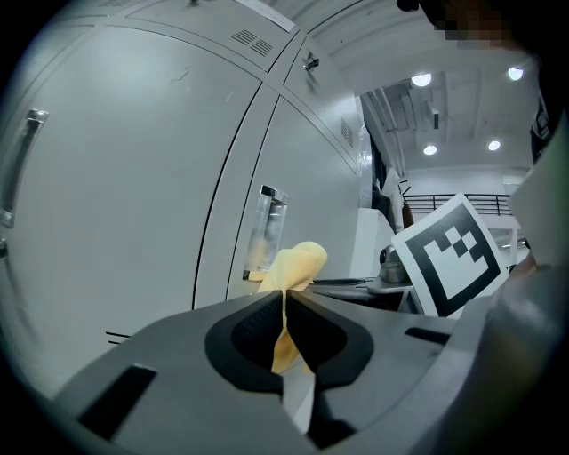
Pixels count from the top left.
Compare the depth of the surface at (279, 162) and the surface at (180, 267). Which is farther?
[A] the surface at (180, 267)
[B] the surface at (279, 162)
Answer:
B
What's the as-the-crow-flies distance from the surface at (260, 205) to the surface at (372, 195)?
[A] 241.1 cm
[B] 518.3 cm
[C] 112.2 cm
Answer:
C
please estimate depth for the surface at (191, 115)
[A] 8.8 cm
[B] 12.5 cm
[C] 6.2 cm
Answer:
A
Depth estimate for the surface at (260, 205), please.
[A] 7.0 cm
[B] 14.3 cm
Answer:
B
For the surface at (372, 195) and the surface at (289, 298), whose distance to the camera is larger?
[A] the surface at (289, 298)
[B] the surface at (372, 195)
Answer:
B
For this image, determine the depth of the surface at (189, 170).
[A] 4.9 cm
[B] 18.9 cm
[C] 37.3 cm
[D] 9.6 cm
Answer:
D
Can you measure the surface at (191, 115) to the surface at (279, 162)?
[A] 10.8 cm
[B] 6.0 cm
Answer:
A
